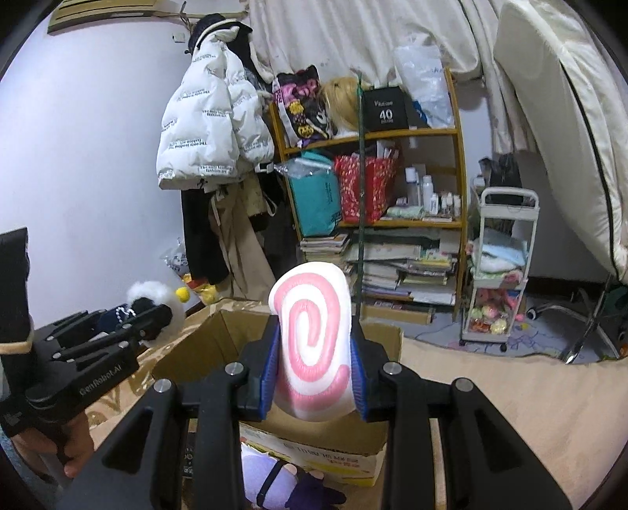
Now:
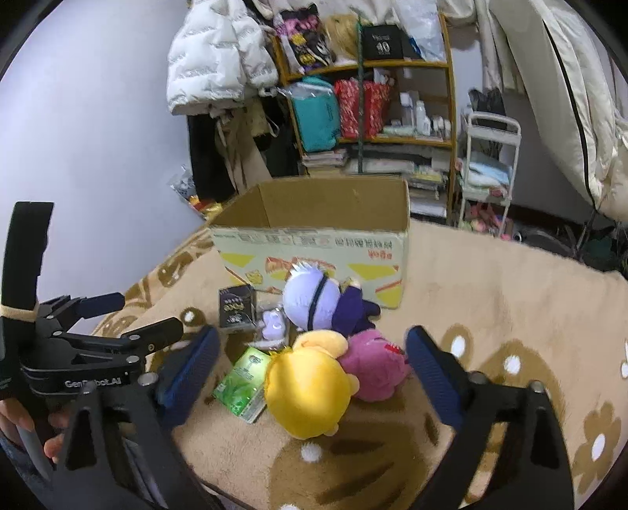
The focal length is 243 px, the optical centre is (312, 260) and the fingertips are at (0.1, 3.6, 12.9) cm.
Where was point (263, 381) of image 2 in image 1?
out of view
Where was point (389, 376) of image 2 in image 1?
out of view
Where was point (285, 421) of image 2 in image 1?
out of view
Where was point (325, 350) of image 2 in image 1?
out of view
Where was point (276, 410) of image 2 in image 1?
out of view
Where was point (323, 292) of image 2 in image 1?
[276, 479]
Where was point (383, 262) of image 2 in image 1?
[348, 467]
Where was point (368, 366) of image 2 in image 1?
out of view
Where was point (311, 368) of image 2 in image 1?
out of view
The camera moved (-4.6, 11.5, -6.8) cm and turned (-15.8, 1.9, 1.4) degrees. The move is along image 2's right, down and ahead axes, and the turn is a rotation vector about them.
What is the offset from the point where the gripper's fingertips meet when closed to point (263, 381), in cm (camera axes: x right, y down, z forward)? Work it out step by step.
Match in image 1: out of view, so can't triangulate
Depth by eye: about 19.9 cm
Right of the camera: about -4.5 cm
Down from the camera: about 11.1 cm
From the fingertips = (right, down, depth) - fingertips = (-4.5, 11.1, 19.9) - (0.1, 3.6, 12.9) = (-4.6, 7.5, 7.0) cm
Between the fingers? no
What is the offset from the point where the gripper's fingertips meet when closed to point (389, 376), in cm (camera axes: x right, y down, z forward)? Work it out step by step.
Match in image 1: out of view, so can't triangulate
Depth by eye: about 19.5 cm
Right of the camera: about 7.0 cm
Down from the camera: about 10.6 cm
From the fingertips = (right, down, depth) - fingertips = (7.0, 10.6, 19.5) - (0.1, 3.6, 12.9) = (6.9, 7.0, 6.6) cm
Between the fingers? no
